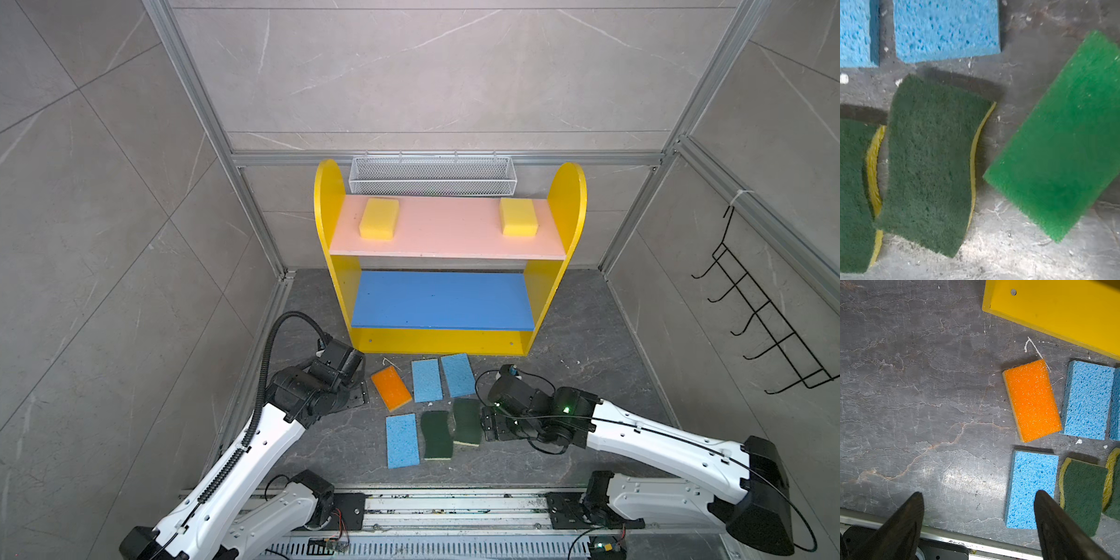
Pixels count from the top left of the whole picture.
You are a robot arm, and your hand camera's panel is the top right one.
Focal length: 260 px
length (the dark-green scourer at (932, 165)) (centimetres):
11
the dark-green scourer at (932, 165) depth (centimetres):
18
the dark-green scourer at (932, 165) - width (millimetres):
66
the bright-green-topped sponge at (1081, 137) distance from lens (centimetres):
17
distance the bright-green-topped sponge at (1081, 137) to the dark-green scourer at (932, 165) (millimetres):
102
